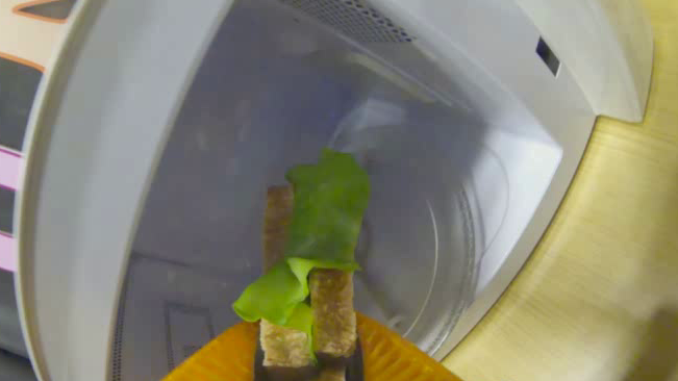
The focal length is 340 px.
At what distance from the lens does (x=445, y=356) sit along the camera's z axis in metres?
0.200

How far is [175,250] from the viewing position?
26.1 cm

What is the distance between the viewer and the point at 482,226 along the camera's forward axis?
0.174m

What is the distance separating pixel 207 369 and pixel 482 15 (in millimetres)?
169

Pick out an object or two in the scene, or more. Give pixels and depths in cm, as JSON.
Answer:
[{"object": "food", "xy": [311, 271], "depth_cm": 11.7}]

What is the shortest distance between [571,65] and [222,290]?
1.077ft

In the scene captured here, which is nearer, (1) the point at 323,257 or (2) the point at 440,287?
(1) the point at 323,257

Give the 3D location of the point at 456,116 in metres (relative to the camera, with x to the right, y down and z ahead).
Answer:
(0.081, -0.056, 0.211)

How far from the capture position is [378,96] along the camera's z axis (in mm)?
283

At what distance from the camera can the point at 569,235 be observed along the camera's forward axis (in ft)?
0.550

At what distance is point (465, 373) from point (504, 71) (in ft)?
0.666

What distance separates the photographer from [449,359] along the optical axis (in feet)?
0.645

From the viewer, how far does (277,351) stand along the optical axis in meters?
0.100

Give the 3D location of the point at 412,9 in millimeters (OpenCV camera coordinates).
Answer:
(25, -64, 90)

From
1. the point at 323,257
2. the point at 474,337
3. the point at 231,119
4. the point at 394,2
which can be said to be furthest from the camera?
the point at 231,119

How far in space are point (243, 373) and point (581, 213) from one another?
200 millimetres

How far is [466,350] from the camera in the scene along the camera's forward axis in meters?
0.190

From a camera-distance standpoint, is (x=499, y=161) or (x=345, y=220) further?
(x=499, y=161)
